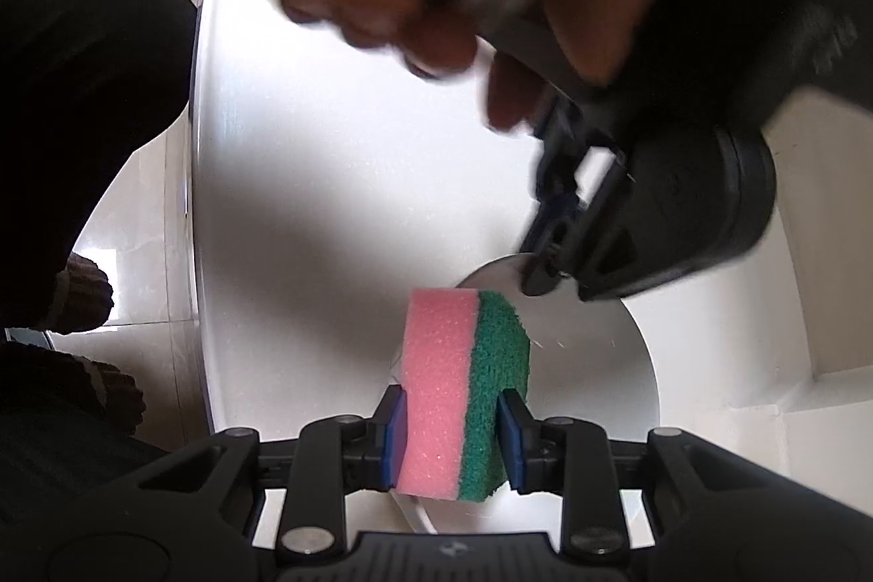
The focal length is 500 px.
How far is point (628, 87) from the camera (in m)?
0.10
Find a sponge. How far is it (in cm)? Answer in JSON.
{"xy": [465, 349], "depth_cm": 12.8}
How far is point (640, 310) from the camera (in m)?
0.39
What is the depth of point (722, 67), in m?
0.08
